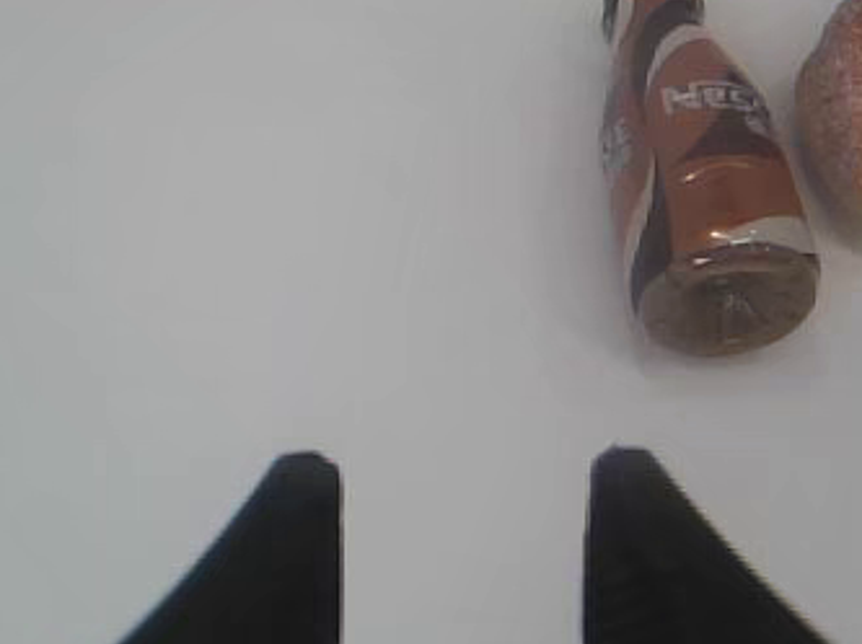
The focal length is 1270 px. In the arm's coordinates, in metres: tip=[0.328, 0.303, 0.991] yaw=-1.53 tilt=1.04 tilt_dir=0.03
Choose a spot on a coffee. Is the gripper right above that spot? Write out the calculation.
Coffee: pixel (700, 164)
Where the gripper would land: below the image
Error right in the image ~ 0.078 m
Error up in the image ~ 0.205 m
Image right, in the arm's axes = (cos(yaw), sin(yaw)) = (cos(-1.53), sin(-1.53)) = (0.041, -0.999)
Image up, in the arm's axes = (-sin(yaw), cos(yaw)) = (0.999, 0.041)
Move = error right * image right + error up * image up = 0.078 * (0.041, -0.999) + 0.205 * (0.999, 0.041) = (0.208, -0.070) m
Target = tip + move = (0.328, 0.303) + (0.208, -0.070) = (0.536, 0.233) m
Length of the move = sqrt(0.208**2 + (-0.070)**2) = 0.219 m
Lined up (within 0.02 m)? 0.219 >= 0.02, so no
